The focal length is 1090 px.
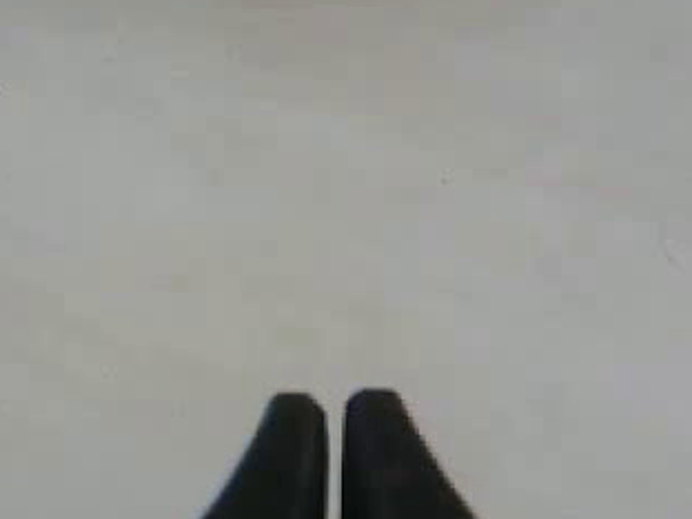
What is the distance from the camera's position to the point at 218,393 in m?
0.427

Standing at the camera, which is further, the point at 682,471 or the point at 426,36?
the point at 426,36

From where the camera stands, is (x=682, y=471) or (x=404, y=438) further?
(x=682, y=471)

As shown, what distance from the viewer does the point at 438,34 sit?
543 millimetres

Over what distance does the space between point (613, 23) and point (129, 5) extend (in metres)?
0.252

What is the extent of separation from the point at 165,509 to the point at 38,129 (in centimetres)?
21.4

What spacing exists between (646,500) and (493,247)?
12.1cm

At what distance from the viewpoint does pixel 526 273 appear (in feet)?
1.471

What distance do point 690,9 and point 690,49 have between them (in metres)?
0.030

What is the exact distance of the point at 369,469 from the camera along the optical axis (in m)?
0.099

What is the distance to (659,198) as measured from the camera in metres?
0.466

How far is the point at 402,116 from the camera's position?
510mm

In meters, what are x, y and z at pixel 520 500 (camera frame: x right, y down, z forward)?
(0.061, 0.084, 0.391)

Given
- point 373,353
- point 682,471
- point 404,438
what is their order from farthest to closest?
1. point 373,353
2. point 682,471
3. point 404,438

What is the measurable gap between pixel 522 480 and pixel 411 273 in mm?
99

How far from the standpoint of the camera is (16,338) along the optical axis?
1.482ft

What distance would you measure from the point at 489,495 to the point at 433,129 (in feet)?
0.593

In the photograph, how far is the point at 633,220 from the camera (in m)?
0.461

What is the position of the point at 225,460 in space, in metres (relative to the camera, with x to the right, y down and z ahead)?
(-0.044, 0.073, 0.409)

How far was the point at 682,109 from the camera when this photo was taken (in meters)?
0.496

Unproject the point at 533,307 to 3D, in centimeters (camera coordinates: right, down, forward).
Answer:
(7.5, 1.9, 43.9)

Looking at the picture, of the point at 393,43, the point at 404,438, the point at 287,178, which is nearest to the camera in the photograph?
the point at 404,438

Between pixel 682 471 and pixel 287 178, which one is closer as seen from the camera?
pixel 682 471
